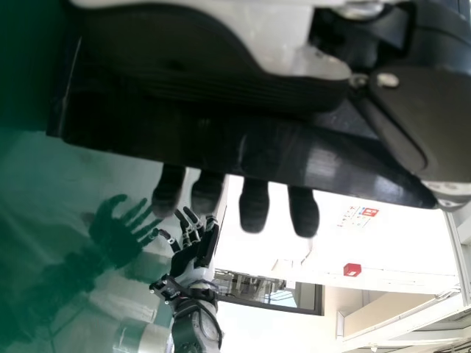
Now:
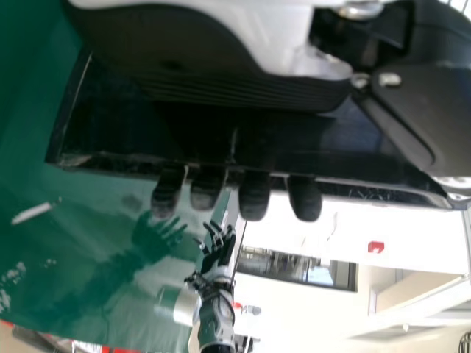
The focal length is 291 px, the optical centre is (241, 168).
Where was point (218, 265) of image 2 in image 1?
[194, 266]
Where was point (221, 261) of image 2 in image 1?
[198, 261]
